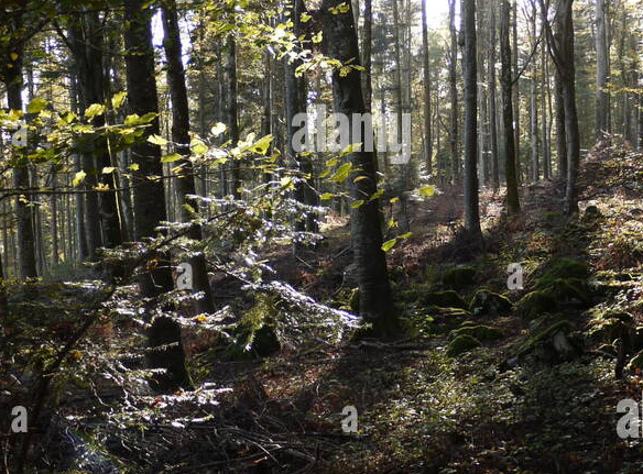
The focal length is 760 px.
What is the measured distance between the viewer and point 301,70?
22.2ft

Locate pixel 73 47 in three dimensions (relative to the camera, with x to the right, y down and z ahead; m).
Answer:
(-3.48, -2.68, 10.72)

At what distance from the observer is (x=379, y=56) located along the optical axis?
34218 millimetres

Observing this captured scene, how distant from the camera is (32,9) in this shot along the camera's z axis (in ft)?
13.2

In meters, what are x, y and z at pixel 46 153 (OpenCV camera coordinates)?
(-1.43, -0.44, 4.02)

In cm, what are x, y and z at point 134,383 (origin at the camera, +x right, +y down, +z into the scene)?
(-109, 85, 460)

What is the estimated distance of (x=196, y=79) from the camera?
3229 cm

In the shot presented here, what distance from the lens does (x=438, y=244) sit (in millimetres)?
18938

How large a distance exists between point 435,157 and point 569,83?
31523 millimetres

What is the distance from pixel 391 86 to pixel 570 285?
27.9 meters

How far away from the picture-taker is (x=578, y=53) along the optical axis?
3913 cm

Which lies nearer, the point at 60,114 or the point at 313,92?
the point at 60,114

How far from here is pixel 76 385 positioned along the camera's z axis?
482 cm

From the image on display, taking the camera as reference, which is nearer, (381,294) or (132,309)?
(132,309)

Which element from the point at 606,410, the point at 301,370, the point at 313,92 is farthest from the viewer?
the point at 313,92

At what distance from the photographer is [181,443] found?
822 centimetres

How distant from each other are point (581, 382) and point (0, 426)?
6.27m

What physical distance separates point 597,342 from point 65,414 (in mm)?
6550

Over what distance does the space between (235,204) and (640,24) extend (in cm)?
3795

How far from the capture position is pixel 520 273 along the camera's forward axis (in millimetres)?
13039

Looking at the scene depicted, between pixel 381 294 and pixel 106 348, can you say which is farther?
pixel 381 294

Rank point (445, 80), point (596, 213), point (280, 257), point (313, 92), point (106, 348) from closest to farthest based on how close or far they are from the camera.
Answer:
1. point (106, 348)
2. point (596, 213)
3. point (280, 257)
4. point (313, 92)
5. point (445, 80)

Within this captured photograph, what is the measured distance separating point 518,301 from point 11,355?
9.72 meters
